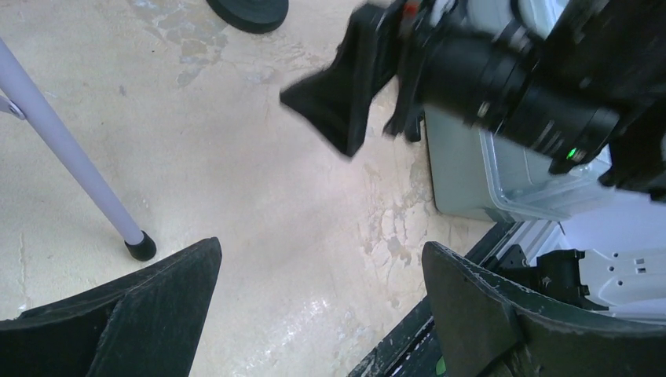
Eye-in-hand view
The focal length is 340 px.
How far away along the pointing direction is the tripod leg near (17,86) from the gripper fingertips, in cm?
Projected onto the approach axis, the distance from the fingertips to the tripod leg near (17,86) comes to 6.8 centimeters.
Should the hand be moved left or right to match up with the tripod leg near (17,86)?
Measured against the claw, the tripod leg near (17,86) lies left.
